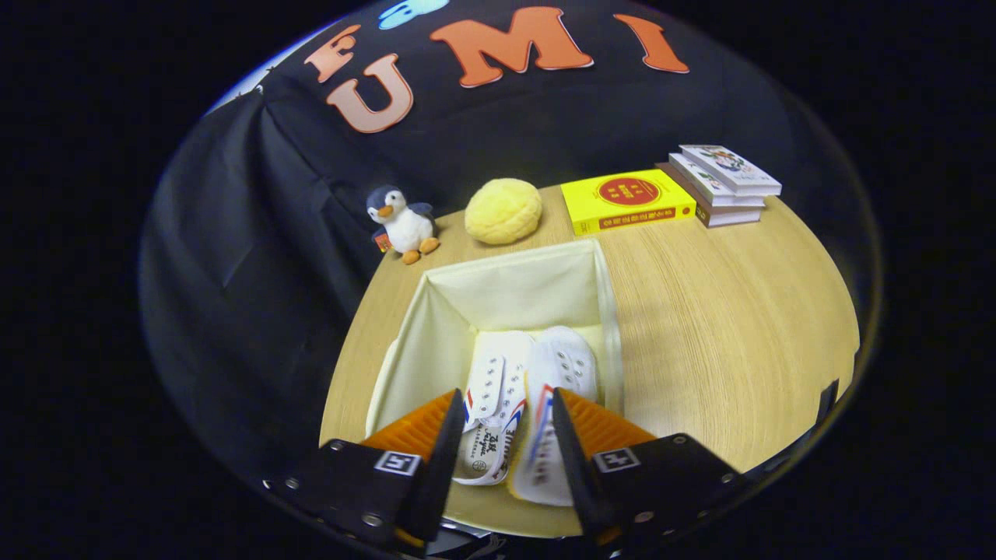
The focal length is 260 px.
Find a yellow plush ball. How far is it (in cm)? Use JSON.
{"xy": [503, 212], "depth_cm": 46.4}
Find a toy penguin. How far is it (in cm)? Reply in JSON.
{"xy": [406, 218], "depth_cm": 58.0}
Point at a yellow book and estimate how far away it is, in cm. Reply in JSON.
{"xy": [638, 197], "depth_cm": 44.6}
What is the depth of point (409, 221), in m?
0.586
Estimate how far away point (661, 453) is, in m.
0.057
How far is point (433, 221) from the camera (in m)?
0.654
